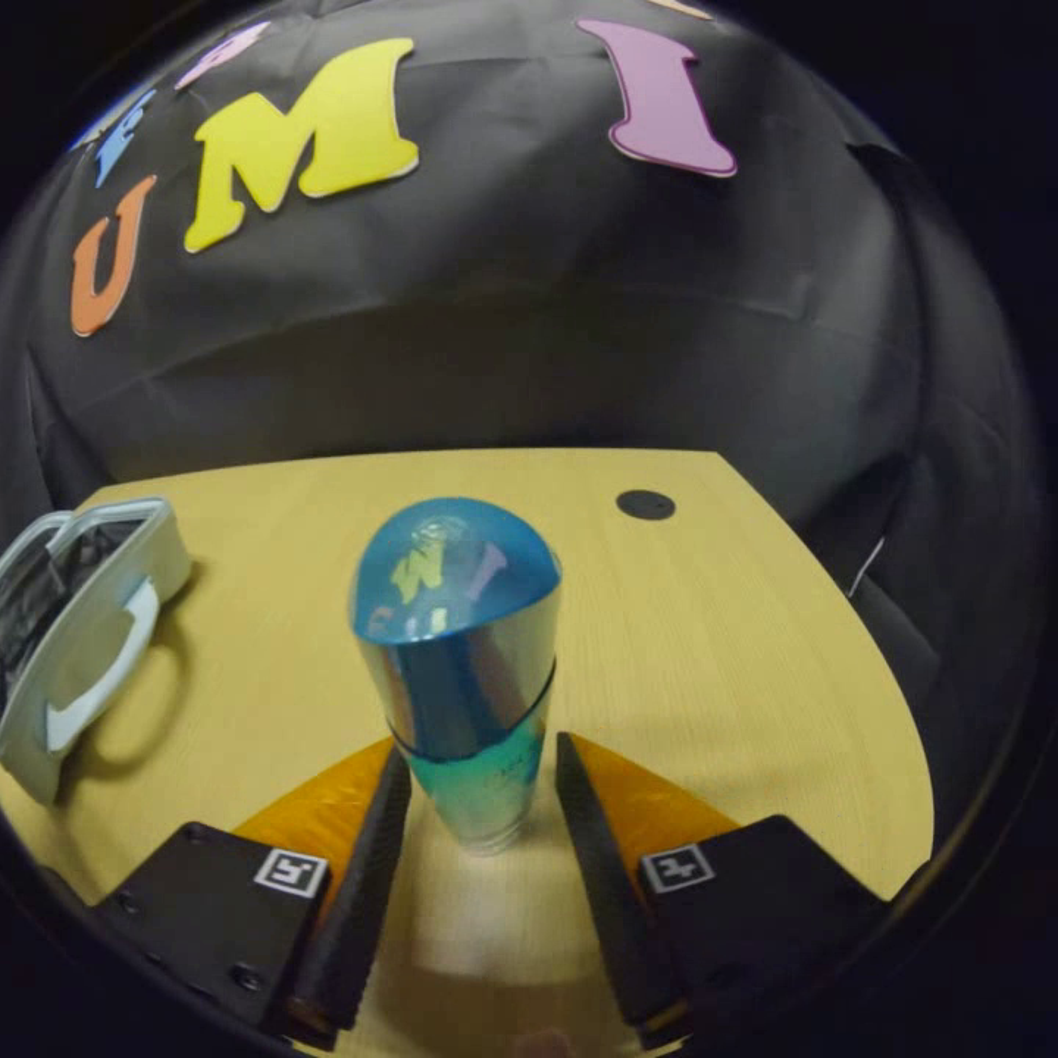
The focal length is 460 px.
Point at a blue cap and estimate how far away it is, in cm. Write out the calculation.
Location: (459, 570)
Endpoints: (352, 623), (553, 634)
Span in pixels = sqrt((553 - 352)^2 + (634 - 623)^2) = 201 px
True span: about 3.5 cm
Depth = focal length * true span / span in pixels = 460 * 3.5 / 201 = 8.0 cm
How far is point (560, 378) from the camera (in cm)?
46.0
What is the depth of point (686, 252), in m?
0.35
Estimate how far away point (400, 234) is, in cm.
36.7
